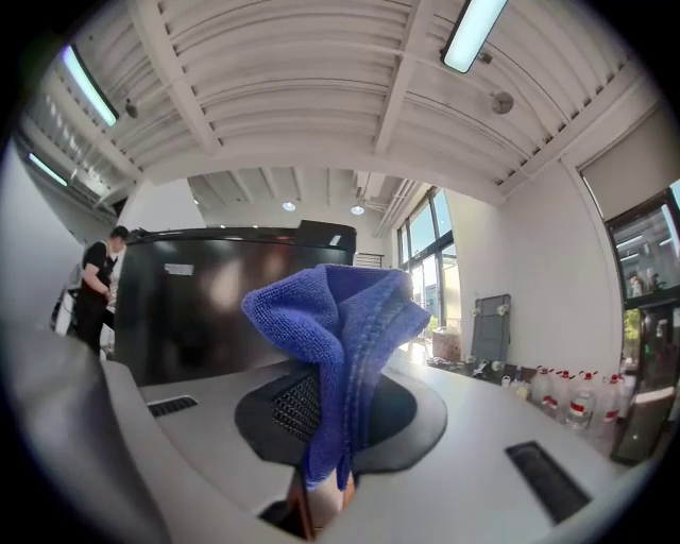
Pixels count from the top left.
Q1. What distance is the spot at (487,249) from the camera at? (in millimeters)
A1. 2063

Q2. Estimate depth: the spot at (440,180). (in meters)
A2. 1.573

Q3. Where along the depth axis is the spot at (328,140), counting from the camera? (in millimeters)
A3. 1404

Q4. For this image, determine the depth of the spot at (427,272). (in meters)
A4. 4.457

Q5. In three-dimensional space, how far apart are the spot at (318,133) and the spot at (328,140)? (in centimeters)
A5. 15.2

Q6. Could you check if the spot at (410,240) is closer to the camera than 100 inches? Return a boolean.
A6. false

